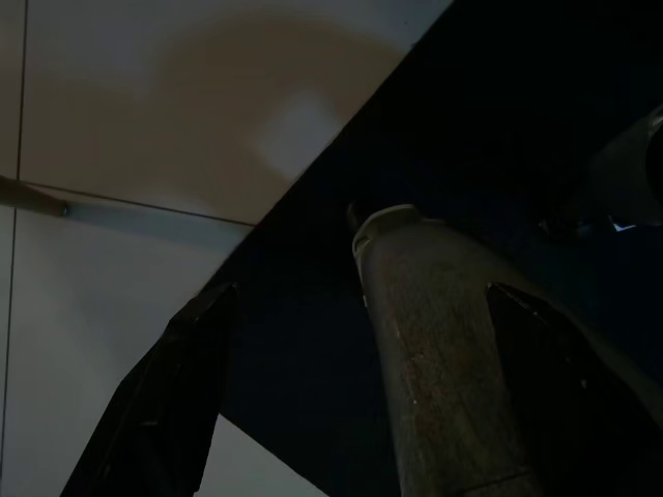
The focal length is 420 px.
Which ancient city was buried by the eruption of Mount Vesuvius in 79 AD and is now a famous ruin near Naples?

It was Pompeii.

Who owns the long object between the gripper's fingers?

The photo can't show who owns it, so I can't tell.

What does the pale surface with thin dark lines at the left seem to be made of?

It seems to be made of smooth, glossy tiles.

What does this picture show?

A dim, tilted view shows dark gripper fingers near a long, worn, grayish object on a dark surface, with pale tiles beyond its edge.

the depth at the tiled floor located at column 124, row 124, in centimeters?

39.8

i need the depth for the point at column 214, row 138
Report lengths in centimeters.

39.8

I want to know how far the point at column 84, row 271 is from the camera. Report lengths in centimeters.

40.9

